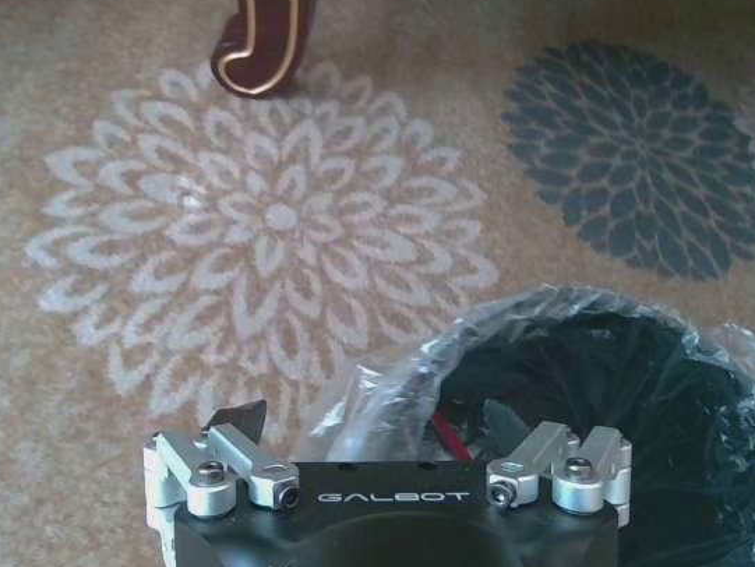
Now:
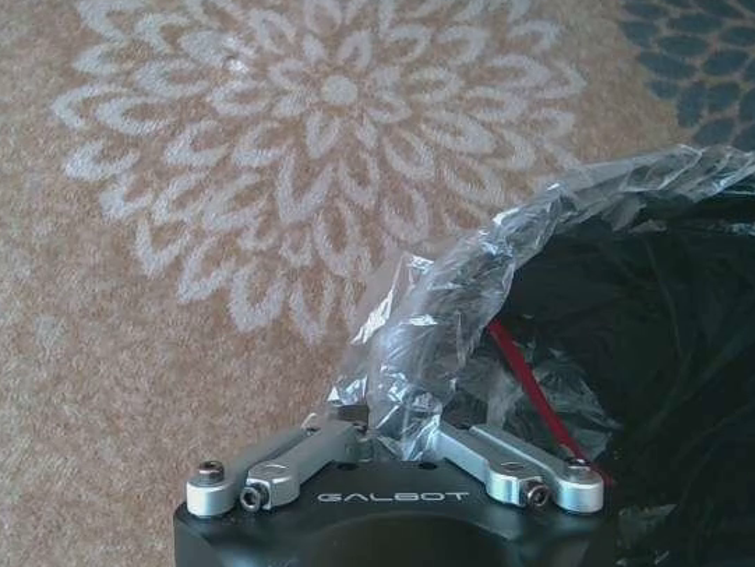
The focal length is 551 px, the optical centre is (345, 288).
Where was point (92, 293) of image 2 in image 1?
[70, 417]
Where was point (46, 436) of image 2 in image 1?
[30, 559]
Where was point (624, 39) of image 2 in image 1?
[513, 158]
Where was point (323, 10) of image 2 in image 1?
[262, 149]
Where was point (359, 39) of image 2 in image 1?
[294, 172]
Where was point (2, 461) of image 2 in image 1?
out of view
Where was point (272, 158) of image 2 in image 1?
[227, 280]
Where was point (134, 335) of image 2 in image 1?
[111, 452]
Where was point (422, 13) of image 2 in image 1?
[346, 147]
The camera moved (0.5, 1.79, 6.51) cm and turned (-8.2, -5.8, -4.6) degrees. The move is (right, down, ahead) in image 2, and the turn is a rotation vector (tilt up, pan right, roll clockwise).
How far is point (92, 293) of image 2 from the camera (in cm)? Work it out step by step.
In image 1: (70, 417)
Lens distortion: small
With the camera's turn undone = (70, 417) rotated by (8.2, 5.8, 4.6) degrees = (135, 314)
Disparity in x = 135 - 92 = 43 px
Pixels from centre = 135 - 345 = -210 px
Depth = (focal length * move right - pixels from centre * move ahead) / disparity = (551 * 0.5 - (-210) * 6.51) / 43 = (275.5 - (-1367.1)) / 43 = 1642.6 / 43 = 38.2 cm
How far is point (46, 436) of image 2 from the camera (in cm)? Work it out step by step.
In image 1: (30, 559)
Lens distortion: small
With the camera's turn undone = (30, 559) rotated by (8.2, 5.8, 4.6) degrees = (99, 435)
Disparity in x = 99 - 46 = 53 px
Pixels from centre = 99 - 345 = -246 px
Depth = (focal length * move right - pixels from centre * move ahead) / disparity = (551 * 0.5 - (-246) * 6.51) / 53 = (275.5 - (-1601.46)) / 53 = 1876.96 / 53 = 35.4 cm
